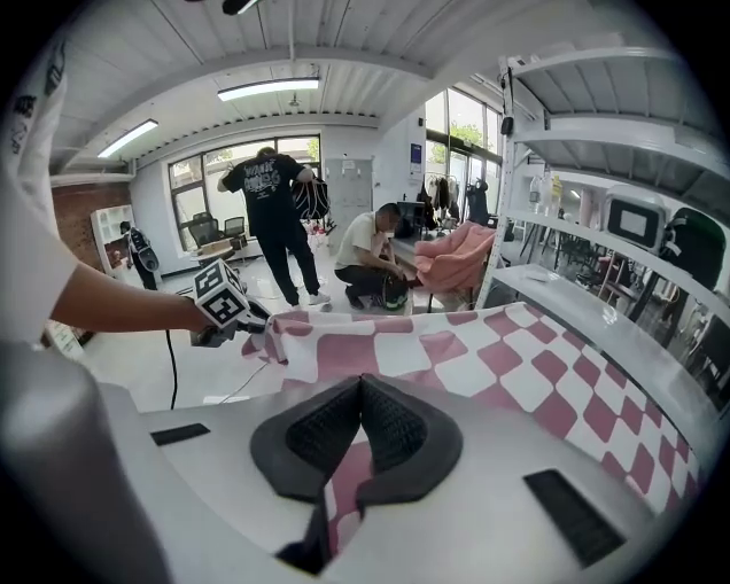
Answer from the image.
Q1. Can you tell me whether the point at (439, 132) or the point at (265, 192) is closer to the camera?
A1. The point at (265, 192).

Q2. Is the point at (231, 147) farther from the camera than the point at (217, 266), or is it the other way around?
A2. The point at (231, 147).

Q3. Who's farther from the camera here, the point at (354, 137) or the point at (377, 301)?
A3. The point at (354, 137).

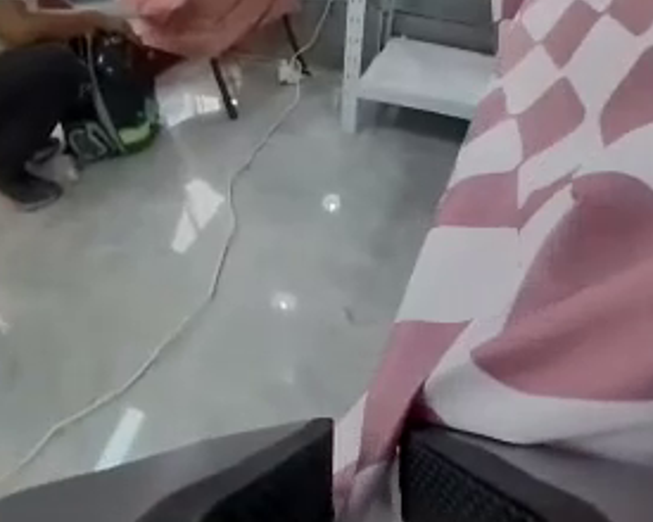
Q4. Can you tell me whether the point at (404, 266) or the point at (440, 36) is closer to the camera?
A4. The point at (404, 266).

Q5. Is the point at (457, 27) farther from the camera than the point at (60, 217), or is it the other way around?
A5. The point at (457, 27).

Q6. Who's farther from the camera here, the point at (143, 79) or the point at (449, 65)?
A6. The point at (449, 65).

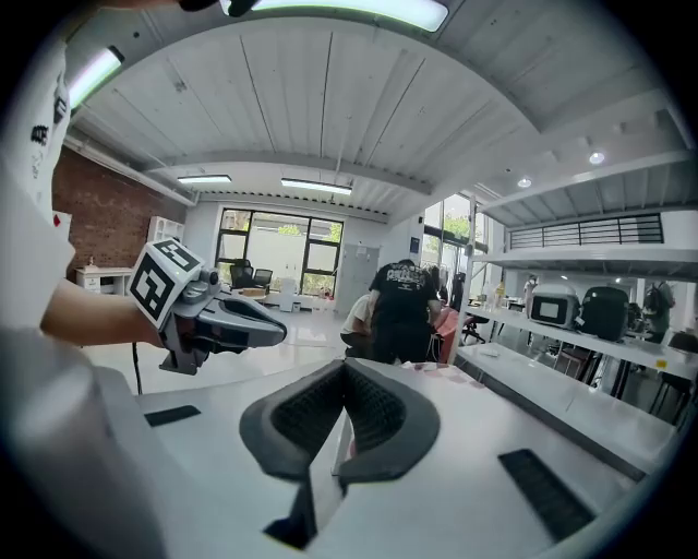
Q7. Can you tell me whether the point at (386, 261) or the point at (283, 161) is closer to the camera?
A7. The point at (283, 161).

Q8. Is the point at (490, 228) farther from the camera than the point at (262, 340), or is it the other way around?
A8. The point at (490, 228).

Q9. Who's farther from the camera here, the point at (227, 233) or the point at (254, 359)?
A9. The point at (227, 233).

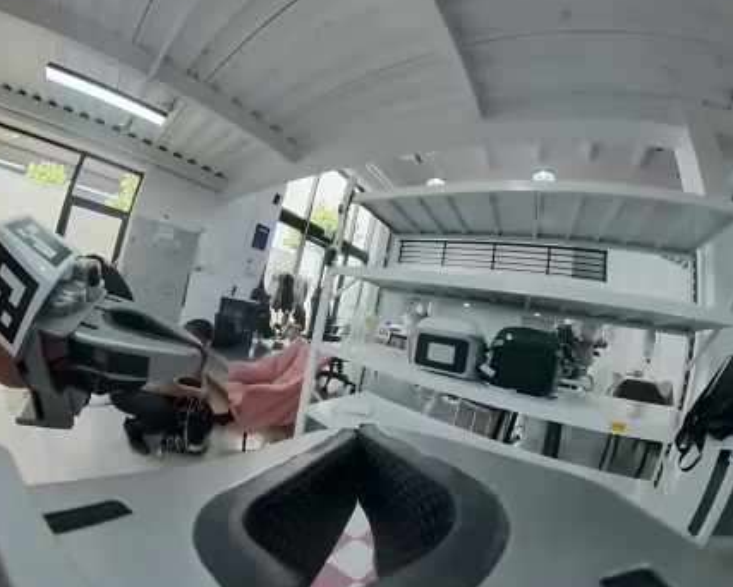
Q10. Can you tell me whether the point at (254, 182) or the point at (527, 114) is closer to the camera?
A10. The point at (527, 114).

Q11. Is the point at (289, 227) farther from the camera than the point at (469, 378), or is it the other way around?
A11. The point at (289, 227).

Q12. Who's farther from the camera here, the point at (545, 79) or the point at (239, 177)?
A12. The point at (239, 177).

